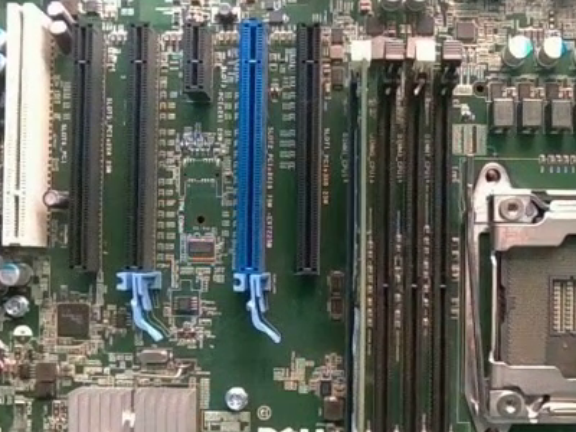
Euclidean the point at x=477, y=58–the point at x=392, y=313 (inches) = 3.9
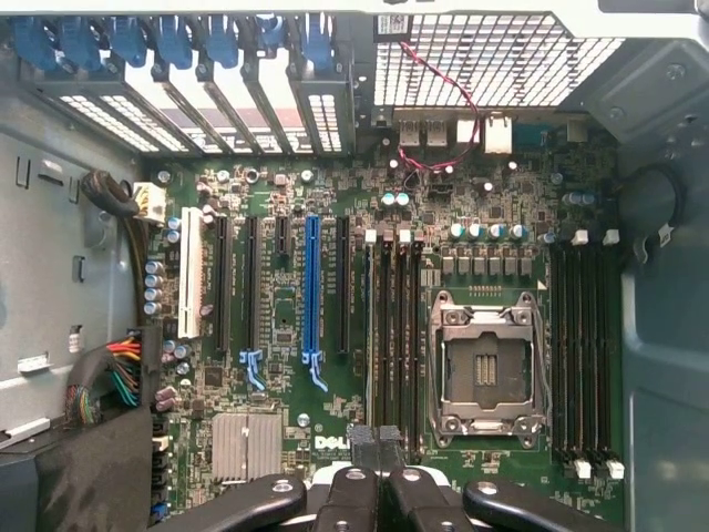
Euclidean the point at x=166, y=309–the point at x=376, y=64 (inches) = 8.2
